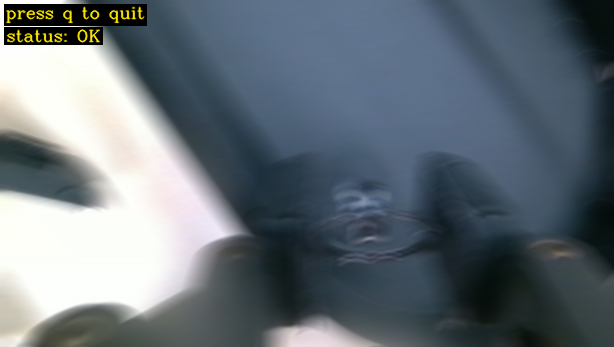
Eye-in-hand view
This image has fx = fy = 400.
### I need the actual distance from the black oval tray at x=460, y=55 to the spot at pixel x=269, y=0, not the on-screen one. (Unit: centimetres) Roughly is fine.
~8 centimeters

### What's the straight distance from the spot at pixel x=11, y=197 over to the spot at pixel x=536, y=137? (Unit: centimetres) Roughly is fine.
~22 centimeters

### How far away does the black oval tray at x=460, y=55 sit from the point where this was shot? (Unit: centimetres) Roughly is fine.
~15 centimeters

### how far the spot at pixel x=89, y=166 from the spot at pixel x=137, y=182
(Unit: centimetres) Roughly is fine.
~2 centimeters

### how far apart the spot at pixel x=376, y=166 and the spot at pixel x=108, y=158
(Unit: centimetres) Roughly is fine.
~11 centimeters

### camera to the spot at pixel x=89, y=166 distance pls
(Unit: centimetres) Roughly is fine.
~17 centimeters

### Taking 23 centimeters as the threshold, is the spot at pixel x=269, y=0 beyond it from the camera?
no

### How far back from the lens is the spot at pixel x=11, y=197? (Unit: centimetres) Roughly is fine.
~17 centimeters

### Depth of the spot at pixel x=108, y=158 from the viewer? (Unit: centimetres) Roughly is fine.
~17 centimeters

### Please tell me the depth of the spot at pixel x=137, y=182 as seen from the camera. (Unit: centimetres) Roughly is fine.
~17 centimeters

